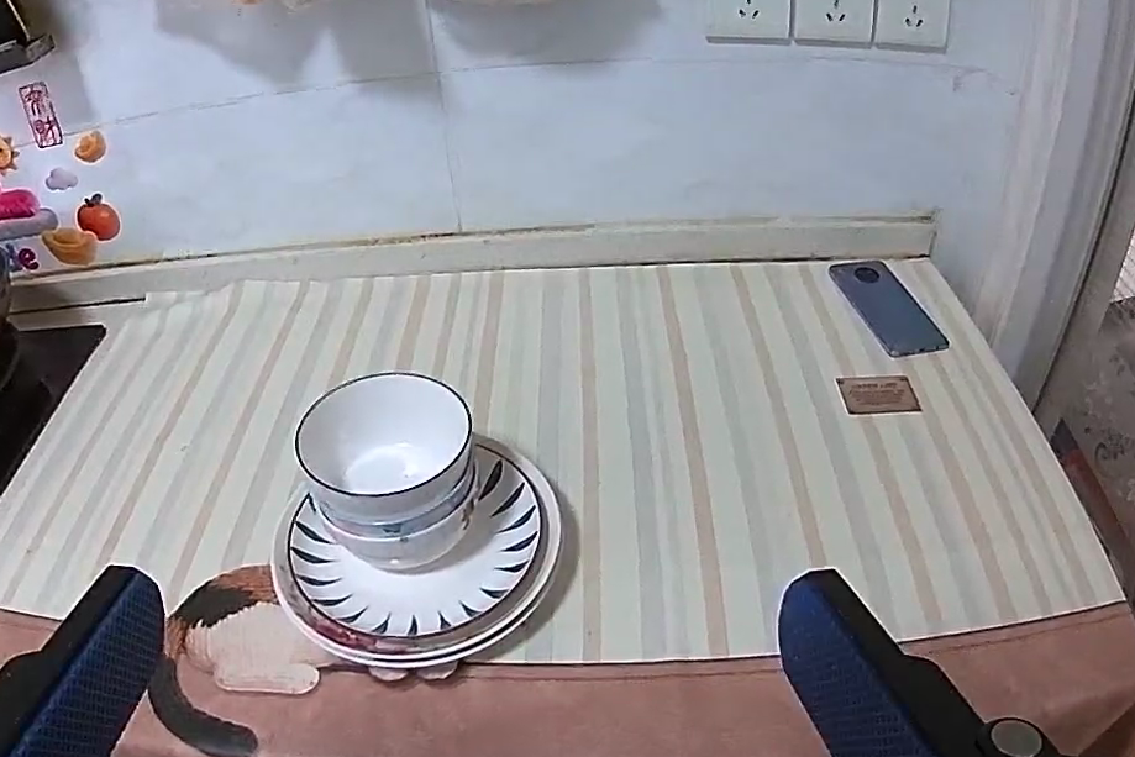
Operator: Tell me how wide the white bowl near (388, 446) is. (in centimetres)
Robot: 11.3
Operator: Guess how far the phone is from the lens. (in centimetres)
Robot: 70.1
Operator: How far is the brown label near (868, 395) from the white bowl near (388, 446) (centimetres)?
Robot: 42.9
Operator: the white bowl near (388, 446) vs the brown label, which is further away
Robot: brown label
